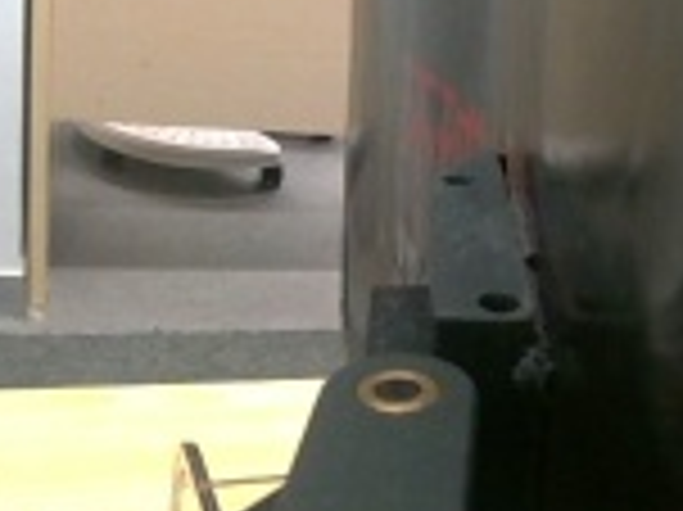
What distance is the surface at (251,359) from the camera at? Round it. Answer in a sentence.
The surface at (251,359) appears at a camera distance of 1.6 m.
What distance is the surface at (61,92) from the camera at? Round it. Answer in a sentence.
The surface at (61,92) appears at a camera distance of 1.5 m.
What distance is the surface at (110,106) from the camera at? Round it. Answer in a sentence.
The surface at (110,106) appears at a camera distance of 1.5 m.
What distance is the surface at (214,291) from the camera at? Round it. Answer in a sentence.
The surface at (214,291) appears at a camera distance of 1.7 m.
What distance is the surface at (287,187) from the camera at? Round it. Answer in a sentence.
The surface at (287,187) appears at a camera distance of 2.2 m.
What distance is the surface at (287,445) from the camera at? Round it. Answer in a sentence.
The surface at (287,445) appears at a camera distance of 0.5 m.
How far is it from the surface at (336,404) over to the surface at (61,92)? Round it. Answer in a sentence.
The Euclidean distance from the surface at (336,404) to the surface at (61,92) measures 1.5 m.
